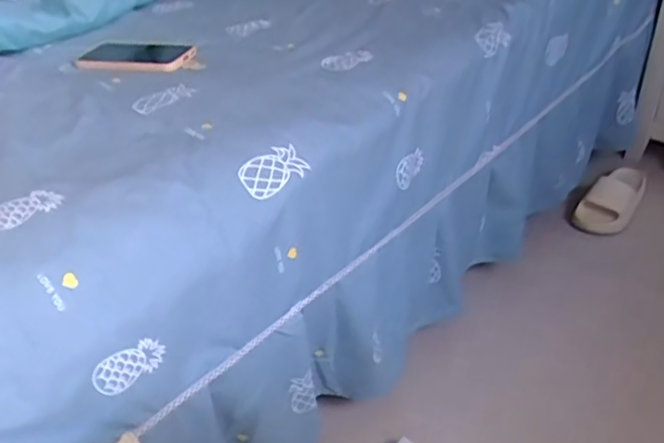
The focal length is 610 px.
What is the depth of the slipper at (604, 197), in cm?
132.5
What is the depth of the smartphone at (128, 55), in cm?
89.2
